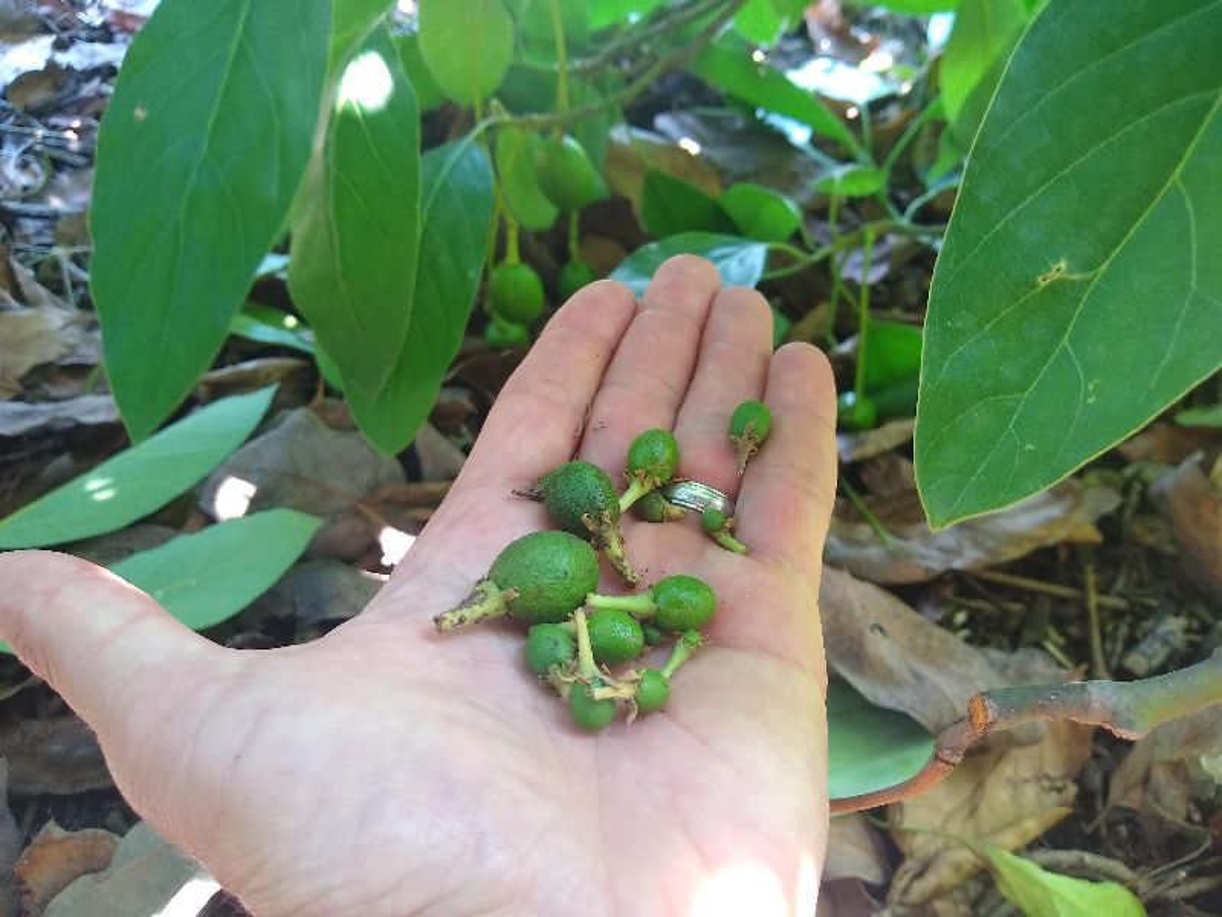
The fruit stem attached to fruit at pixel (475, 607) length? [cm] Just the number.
2.0
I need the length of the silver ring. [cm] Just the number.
2.2
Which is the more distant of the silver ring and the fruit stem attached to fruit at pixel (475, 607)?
silver ring
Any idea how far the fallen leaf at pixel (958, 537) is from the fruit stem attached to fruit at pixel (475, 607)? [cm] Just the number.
19.8
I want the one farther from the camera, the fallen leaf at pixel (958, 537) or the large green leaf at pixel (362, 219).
fallen leaf
